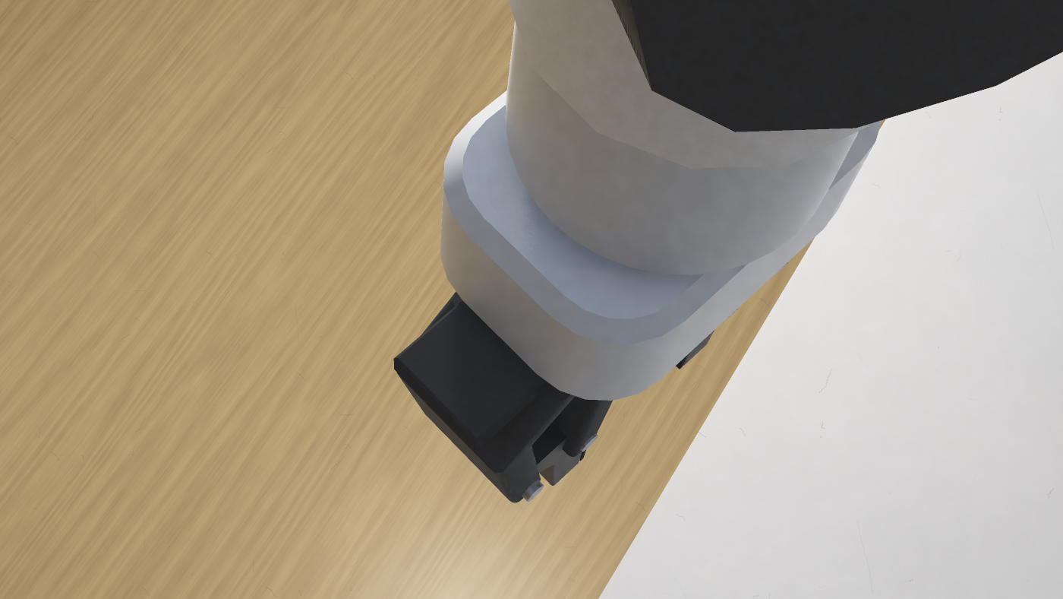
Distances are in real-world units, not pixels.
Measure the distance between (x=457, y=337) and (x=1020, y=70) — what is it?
0.124 m

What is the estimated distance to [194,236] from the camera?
53.97 inches

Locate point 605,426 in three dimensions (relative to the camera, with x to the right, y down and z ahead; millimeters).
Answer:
(60, 103, 1308)

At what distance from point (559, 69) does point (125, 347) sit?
3.850 ft

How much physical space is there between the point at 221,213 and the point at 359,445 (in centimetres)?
24.2

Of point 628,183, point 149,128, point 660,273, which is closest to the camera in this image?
point 628,183

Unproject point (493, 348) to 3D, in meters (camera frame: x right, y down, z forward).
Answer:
(-0.006, 0.008, 0.273)

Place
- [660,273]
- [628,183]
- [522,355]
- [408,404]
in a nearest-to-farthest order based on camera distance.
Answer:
[628,183], [660,273], [522,355], [408,404]

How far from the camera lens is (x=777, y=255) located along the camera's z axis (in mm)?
266

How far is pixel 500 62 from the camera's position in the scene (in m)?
1.449

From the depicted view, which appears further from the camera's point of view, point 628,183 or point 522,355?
point 522,355

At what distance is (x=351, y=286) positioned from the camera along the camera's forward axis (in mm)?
1354

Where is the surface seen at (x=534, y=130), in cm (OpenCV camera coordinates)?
(0.0, -2.4, 23.0)

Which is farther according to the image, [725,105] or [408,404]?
[408,404]

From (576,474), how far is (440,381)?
103.0 centimetres

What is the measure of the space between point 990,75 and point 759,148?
38 millimetres

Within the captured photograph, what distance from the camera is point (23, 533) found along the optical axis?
1.261m

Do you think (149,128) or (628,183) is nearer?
(628,183)

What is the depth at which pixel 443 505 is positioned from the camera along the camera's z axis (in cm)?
127.8

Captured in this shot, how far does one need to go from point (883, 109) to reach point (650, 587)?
458 millimetres

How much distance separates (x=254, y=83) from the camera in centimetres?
143.4

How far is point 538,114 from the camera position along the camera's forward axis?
0.739 ft

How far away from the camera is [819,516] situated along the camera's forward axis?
2.040 ft
